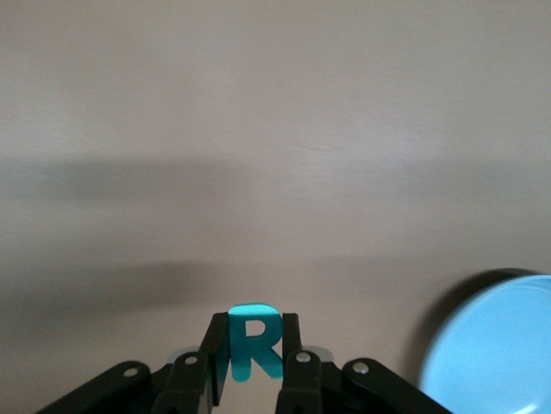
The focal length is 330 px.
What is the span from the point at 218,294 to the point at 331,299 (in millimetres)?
93

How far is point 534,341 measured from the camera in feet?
0.989

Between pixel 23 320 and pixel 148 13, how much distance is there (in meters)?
0.242

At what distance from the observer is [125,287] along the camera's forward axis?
253mm

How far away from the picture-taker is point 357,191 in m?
0.268

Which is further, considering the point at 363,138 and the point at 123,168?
the point at 363,138

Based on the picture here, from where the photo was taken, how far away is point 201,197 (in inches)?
9.96

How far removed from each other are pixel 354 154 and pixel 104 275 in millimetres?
213

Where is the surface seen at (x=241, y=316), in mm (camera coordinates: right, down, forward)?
(-16, 48, 150)

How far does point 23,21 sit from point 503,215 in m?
0.396

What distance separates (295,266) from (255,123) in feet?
0.381

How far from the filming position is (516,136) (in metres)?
0.280

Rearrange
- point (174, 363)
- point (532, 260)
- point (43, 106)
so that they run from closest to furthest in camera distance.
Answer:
point (174, 363)
point (43, 106)
point (532, 260)

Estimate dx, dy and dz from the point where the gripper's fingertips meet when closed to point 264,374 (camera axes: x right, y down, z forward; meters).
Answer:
(0.000, 0.079, 0.112)

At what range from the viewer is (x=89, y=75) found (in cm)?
23.3

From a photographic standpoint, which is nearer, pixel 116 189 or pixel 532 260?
pixel 116 189

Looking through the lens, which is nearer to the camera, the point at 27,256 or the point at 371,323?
the point at 27,256

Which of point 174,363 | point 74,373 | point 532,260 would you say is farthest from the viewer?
point 532,260

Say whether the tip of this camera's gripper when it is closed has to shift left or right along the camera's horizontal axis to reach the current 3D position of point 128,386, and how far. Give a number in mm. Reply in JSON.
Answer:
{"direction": "left", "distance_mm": 35}

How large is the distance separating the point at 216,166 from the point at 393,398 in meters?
0.197

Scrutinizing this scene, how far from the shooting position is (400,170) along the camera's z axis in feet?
0.888

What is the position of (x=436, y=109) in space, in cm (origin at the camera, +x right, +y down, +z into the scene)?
(12.9, -8.1, 26.9)

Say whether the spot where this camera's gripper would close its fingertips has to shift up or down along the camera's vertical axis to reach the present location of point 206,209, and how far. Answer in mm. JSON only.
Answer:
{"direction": "up", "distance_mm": 59}

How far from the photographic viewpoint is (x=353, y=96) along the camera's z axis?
0.259m

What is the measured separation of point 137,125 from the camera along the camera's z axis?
24.1 cm

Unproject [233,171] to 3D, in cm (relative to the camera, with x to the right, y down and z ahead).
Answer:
(-3.3, -2.8, 25.4)

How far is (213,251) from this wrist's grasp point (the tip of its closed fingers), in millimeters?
106
